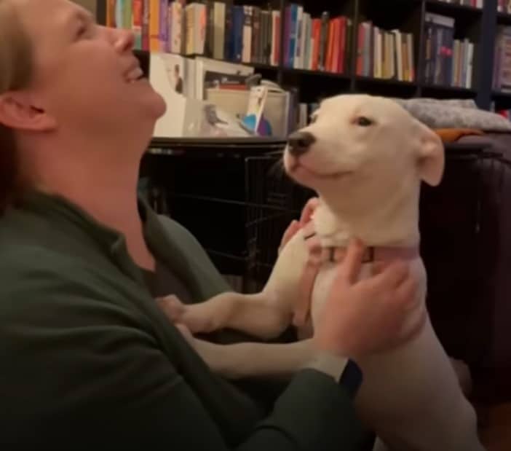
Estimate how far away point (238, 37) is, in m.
3.19
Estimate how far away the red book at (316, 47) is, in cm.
348.6
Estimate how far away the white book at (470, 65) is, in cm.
417.6
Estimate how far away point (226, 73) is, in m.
2.70
